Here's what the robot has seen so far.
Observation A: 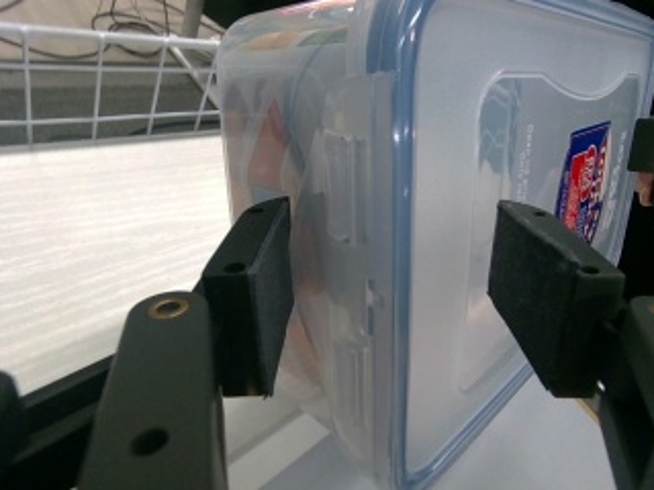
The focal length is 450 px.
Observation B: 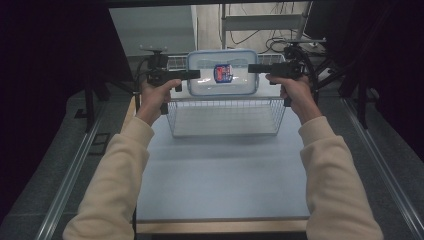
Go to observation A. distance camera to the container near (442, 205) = 11 centimetres
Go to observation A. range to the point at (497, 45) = 11 centimetres
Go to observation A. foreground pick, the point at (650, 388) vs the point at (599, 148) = the point at (650, 388)
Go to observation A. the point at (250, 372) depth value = 8 centimetres
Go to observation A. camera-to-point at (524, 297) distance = 9 centimetres
